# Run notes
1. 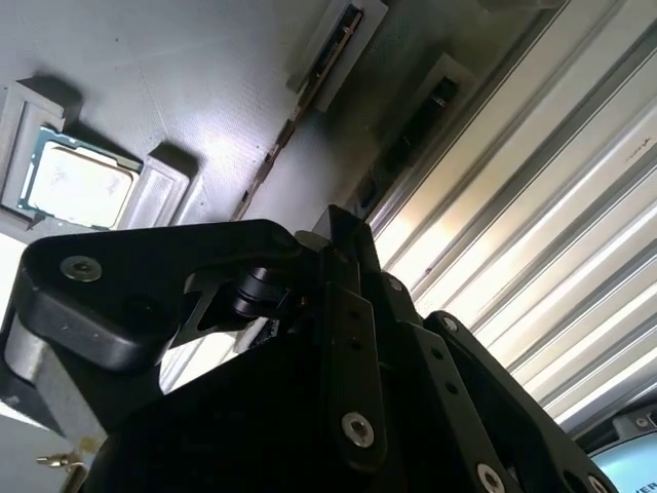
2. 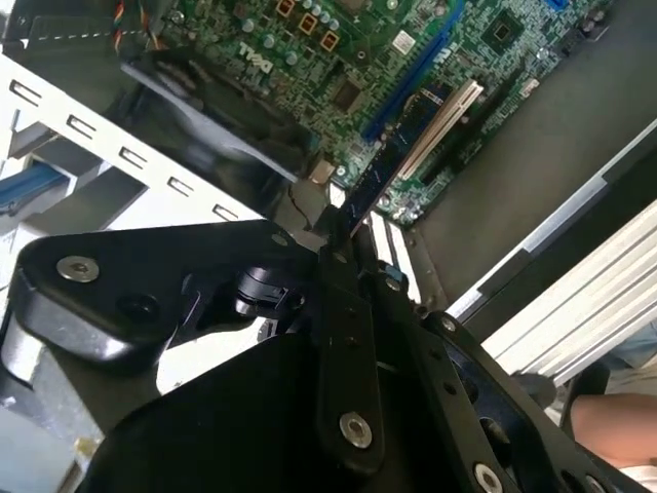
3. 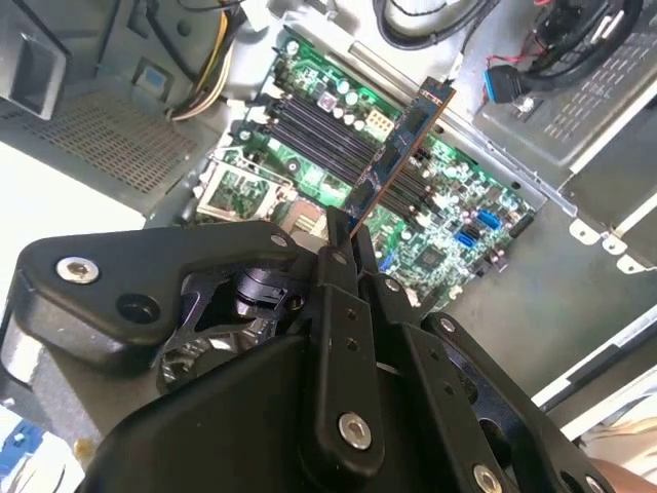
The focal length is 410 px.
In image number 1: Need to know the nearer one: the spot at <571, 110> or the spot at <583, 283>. the spot at <571, 110>
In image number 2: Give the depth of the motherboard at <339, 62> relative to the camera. 288 mm
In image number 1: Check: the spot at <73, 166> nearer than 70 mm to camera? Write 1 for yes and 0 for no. 0
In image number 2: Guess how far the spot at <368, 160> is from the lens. 330 mm
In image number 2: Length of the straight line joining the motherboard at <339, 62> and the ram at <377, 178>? 177 mm
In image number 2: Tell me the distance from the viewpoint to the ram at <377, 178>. 147 mm
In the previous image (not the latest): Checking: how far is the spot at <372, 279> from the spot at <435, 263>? 191 mm
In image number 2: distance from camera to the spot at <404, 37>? 285 mm
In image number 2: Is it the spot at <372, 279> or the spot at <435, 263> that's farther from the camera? the spot at <435, 263>
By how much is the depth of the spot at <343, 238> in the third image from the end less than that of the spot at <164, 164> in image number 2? 43 mm
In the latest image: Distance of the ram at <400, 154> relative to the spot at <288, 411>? 100 mm
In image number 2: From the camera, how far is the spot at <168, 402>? 61 mm
